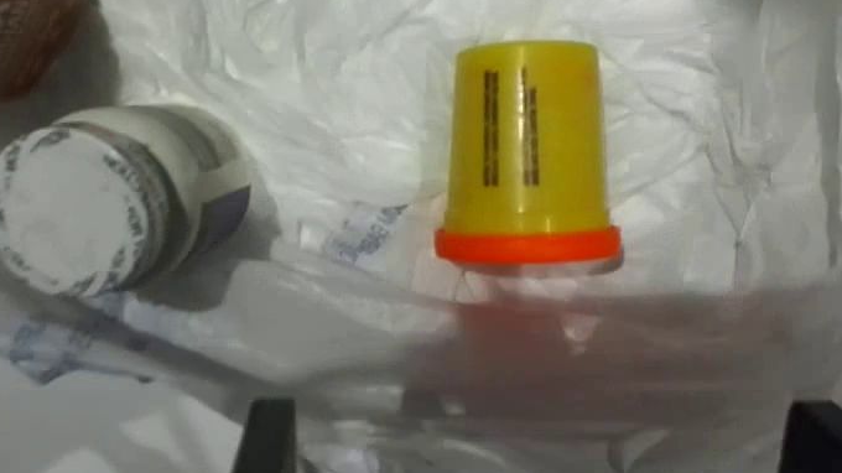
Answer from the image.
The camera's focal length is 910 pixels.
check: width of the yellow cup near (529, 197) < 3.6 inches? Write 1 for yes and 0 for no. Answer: 1
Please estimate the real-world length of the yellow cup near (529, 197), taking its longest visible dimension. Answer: about 2.2 inches
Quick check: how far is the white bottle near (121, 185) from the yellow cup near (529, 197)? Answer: about 3.9 inches
